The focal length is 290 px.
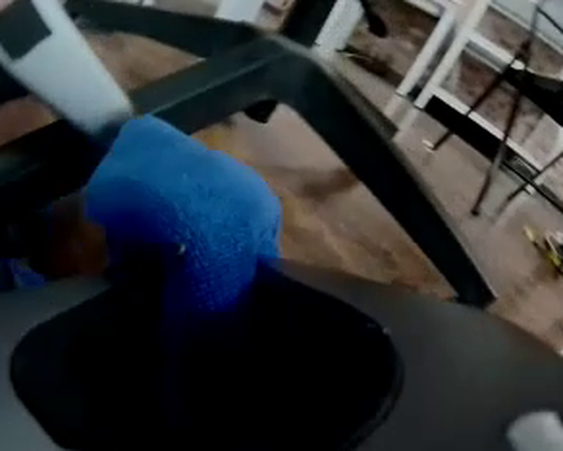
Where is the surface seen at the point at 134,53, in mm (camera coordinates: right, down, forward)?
(-276, -315, 431)

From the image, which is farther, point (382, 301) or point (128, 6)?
point (128, 6)

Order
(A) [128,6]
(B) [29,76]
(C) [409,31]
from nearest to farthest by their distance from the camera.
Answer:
1. (B) [29,76]
2. (A) [128,6]
3. (C) [409,31]

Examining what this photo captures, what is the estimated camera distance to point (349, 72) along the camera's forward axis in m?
1.544

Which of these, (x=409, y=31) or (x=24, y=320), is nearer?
(x=24, y=320)

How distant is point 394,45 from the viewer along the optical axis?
2.214 metres

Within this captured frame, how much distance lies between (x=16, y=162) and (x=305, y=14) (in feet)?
1.008

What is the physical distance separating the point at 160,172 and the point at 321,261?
0.268 meters

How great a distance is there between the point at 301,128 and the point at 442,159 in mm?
745

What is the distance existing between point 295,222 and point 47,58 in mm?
312

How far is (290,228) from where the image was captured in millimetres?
349

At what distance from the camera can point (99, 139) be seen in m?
0.112

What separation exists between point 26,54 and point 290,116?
1.821 feet

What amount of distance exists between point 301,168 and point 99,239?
12.57 inches

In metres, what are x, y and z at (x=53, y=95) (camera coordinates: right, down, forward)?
(-0.089, -0.045, 0.083)

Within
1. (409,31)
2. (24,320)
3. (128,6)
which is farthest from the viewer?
(409,31)

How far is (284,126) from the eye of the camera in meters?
0.533

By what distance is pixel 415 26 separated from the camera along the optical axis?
2.066 meters

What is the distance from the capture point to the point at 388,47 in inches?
88.39

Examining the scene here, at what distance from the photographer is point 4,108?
0.204 metres

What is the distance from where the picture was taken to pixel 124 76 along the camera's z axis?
36.7 centimetres

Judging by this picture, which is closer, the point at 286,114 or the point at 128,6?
the point at 128,6

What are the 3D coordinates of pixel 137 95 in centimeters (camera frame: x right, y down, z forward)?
(-8.9, -7.7, 15.2)
